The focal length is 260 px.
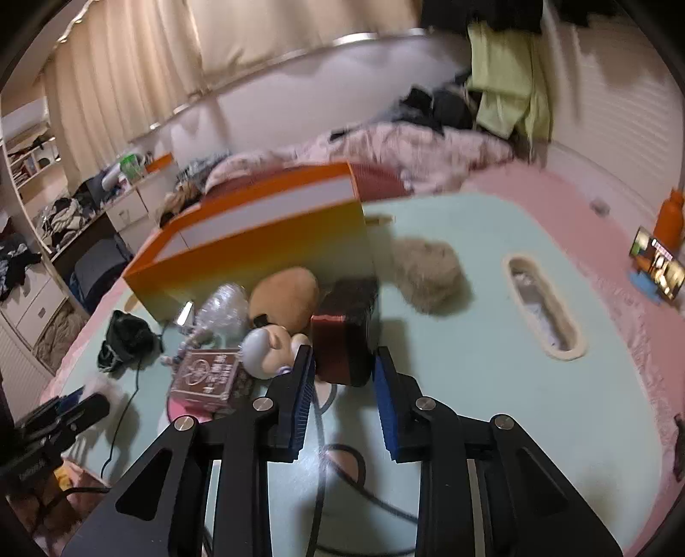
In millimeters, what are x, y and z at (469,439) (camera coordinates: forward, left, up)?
(60, -37, -42)

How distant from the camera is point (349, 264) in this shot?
0.637 feet

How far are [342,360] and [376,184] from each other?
32.3cm

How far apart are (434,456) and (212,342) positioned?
196mm

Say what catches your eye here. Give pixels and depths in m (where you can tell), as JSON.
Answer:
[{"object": "tan plush", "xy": [285, 296], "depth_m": 0.172}, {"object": "grey-brown fur ball", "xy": [428, 274], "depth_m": 0.151}, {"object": "white figurine", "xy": [268, 347], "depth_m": 0.145}, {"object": "cable", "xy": [352, 483]}, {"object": "dark red glossy box", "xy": [345, 339], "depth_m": 0.106}, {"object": "orange box", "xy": [257, 240], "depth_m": 0.185}]

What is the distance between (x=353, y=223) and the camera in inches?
6.69

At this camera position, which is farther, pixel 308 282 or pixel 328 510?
pixel 308 282

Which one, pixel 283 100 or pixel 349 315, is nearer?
pixel 349 315

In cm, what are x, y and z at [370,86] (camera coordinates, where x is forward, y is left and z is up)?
(102.1, -15.2, 102.1)

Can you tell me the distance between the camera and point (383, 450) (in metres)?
0.113

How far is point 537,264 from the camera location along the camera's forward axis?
0.161 m

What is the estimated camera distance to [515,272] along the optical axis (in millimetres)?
172

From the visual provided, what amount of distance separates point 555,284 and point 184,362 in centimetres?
27.9

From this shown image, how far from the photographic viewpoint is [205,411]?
151mm

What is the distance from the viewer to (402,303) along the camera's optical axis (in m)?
0.182

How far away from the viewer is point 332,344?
10.9 cm

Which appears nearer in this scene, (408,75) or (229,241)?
(229,241)

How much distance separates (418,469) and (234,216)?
32.6cm
